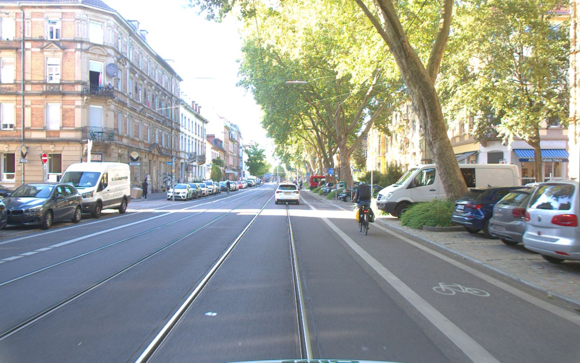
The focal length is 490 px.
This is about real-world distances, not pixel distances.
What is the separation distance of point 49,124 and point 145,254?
3464 centimetres

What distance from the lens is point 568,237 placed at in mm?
8529

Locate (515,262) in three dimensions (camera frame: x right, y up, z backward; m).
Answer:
(4.50, -1.62, -9.96)

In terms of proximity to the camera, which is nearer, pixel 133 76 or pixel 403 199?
pixel 403 199

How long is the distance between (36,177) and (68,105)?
6.09 meters

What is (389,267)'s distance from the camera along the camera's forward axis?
9455 mm

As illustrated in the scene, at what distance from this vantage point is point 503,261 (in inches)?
396

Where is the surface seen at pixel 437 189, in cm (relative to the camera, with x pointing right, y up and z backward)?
(594, -42, -2028)

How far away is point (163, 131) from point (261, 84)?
2337 cm

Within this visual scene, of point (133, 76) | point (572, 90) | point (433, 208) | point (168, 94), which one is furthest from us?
point (168, 94)

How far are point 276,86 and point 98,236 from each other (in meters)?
26.7

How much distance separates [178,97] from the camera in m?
68.4

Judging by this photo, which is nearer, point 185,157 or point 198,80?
point 198,80

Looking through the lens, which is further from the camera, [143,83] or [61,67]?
[143,83]

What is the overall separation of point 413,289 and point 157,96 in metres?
54.3

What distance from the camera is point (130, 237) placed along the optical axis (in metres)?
13.8

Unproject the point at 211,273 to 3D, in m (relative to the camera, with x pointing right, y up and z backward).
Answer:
(-1.48, -1.59, -8.60)

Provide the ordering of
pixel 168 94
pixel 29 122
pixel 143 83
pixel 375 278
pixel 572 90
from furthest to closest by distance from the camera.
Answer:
pixel 168 94 → pixel 143 83 → pixel 29 122 → pixel 572 90 → pixel 375 278

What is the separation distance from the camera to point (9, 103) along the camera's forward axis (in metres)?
40.1

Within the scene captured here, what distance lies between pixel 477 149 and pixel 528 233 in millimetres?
35760

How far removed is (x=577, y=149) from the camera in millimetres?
28646

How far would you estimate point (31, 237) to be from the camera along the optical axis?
48.1ft

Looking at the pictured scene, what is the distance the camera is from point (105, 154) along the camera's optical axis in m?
41.5
